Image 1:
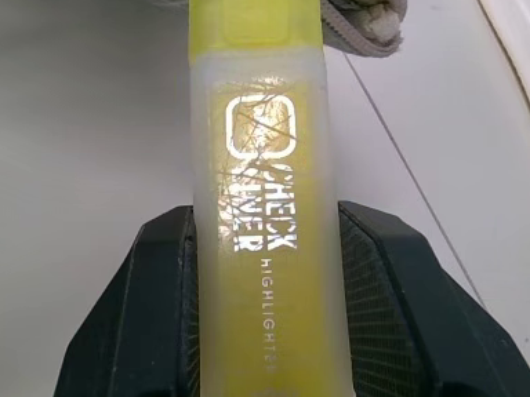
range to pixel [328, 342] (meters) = 0.081
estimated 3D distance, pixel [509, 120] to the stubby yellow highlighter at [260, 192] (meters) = 0.274
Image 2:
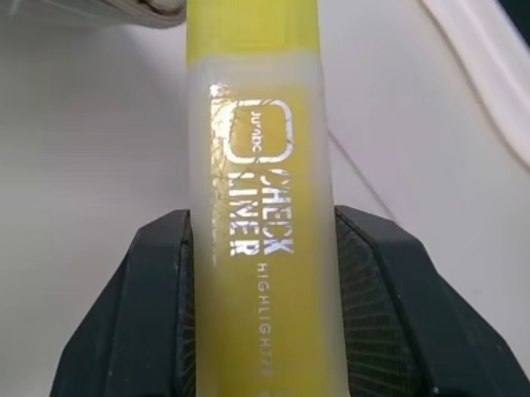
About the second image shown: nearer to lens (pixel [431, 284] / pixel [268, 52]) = pixel [431, 284]
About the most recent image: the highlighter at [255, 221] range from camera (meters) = 0.086
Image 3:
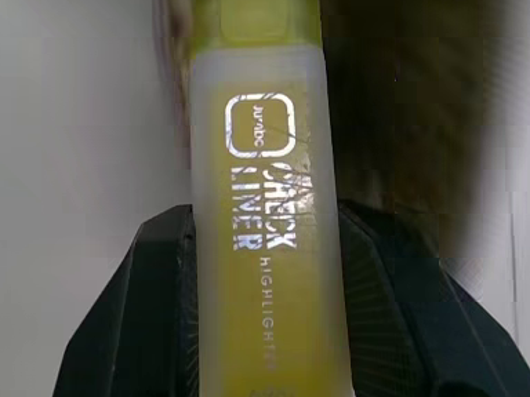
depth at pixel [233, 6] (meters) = 0.092
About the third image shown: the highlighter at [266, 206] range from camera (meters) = 0.085
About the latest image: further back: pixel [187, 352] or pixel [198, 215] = pixel [198, 215]
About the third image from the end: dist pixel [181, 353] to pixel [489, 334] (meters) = 0.035
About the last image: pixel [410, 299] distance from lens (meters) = 0.067
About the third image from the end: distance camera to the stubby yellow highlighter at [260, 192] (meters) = 0.086
